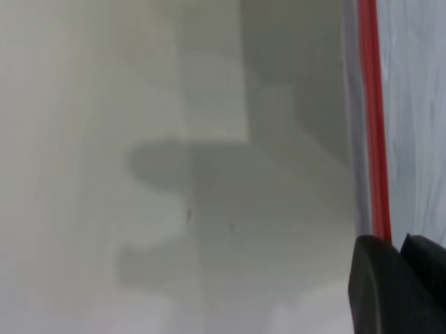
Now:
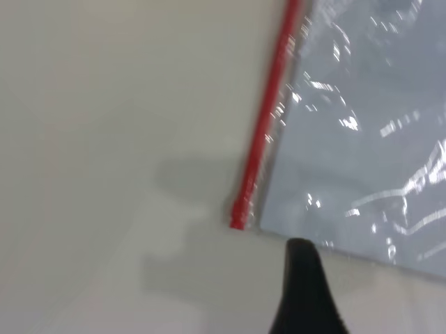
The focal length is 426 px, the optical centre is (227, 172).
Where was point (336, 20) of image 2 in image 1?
out of view
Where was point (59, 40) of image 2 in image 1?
out of view
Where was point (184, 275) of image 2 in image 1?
[126, 275]
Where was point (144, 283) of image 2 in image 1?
[86, 295]
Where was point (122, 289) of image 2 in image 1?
[65, 307]
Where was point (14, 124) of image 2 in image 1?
out of view
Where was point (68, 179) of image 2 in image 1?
out of view
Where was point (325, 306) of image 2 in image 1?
on the gripper
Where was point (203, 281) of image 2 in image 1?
[147, 276]
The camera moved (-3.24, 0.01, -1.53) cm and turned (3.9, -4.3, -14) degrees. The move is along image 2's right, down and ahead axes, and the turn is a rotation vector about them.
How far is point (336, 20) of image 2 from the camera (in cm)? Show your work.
Match in image 1: out of view, so can't triangulate
Depth ≈ 29.4 cm
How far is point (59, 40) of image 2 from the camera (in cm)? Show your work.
Match in image 1: out of view, so can't triangulate
Depth ≈ 29.5 cm
